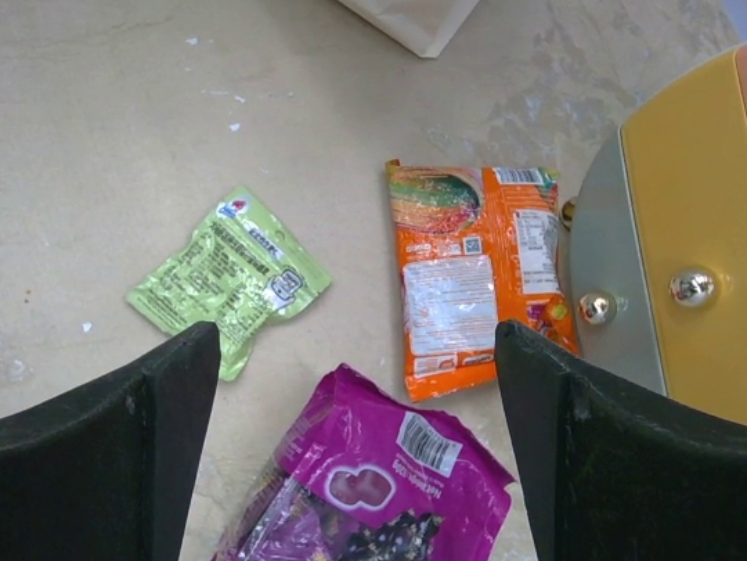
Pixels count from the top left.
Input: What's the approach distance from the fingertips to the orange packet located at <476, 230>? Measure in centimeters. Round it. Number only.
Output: 17
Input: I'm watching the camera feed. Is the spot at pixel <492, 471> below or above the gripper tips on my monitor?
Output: below
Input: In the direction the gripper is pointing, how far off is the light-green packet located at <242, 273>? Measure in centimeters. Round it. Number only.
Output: 14
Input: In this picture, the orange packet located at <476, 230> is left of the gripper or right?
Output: right
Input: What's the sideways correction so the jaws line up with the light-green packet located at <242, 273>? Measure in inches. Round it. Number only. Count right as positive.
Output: -3
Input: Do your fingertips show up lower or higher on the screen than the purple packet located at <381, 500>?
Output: higher
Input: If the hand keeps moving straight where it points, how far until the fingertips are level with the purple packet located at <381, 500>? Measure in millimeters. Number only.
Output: 6
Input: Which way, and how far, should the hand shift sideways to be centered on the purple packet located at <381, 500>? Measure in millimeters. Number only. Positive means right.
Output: +12
